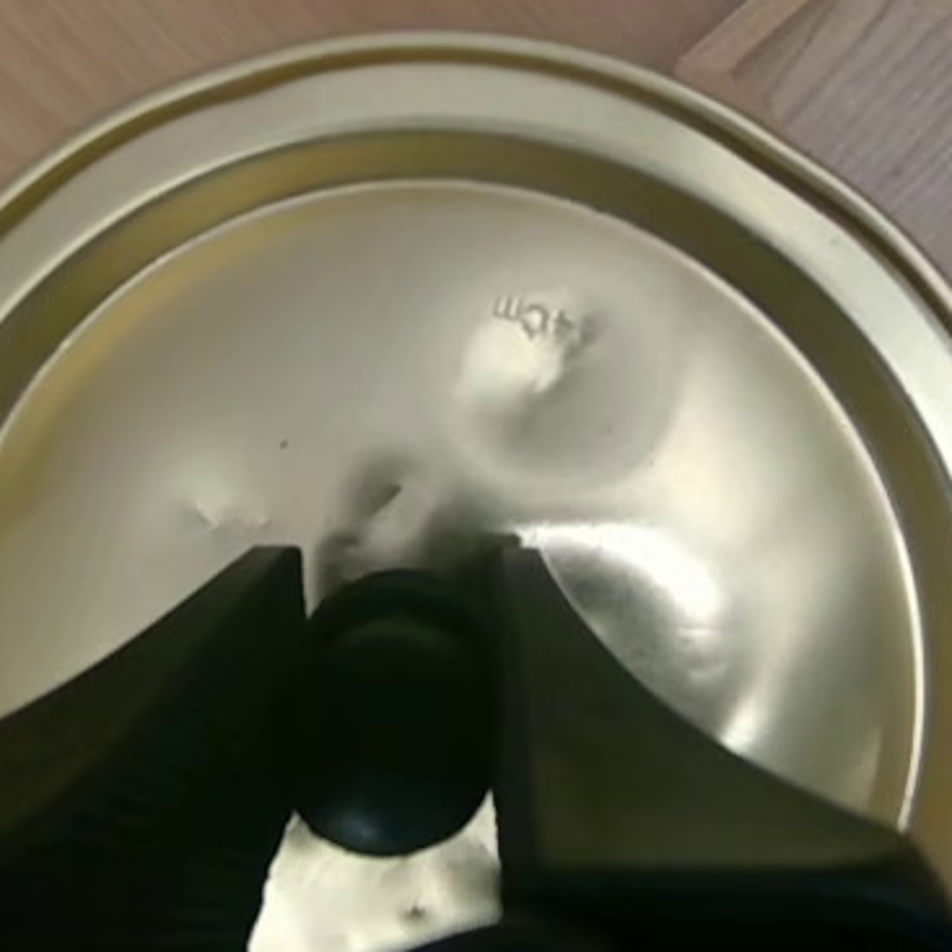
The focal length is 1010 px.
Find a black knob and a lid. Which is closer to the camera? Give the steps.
Black knob: at (398, 709), depth: about 11.5 cm
Lid: at (696, 481), depth: about 14.0 cm
Comparison: 11.5 < 14.0
Closer to the camera: black knob
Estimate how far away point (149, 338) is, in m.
0.142
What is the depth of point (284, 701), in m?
0.116
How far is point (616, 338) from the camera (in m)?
0.141
